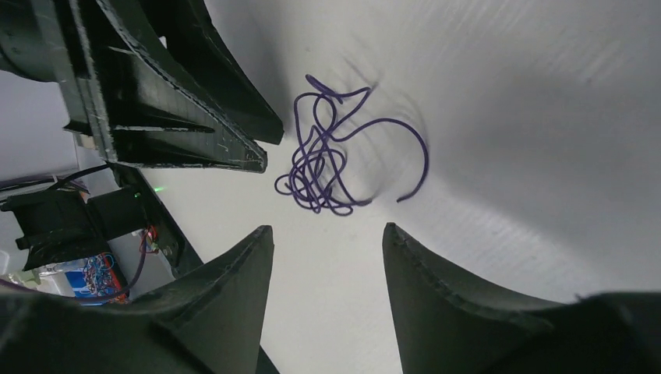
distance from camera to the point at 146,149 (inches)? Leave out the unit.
7.4

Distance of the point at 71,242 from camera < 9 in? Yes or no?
No.

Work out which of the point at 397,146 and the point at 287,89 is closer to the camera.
point at 397,146

